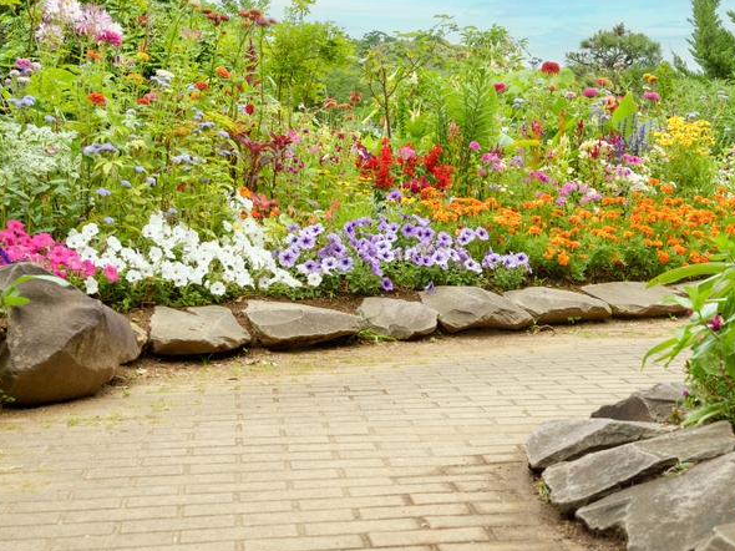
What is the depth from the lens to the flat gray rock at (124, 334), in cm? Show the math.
Edges: (103, 304), (121, 364)
Actual size across the view ≈ 36.5 cm
Size in pixels = √((121 − 103)² + (364 − 304)²) = 63 px
Focal length ≈ 990 px
Distance = focal length × actual size ÷ size in pixels = 990 × 36.5 ÷ 63 = 573.6 cm
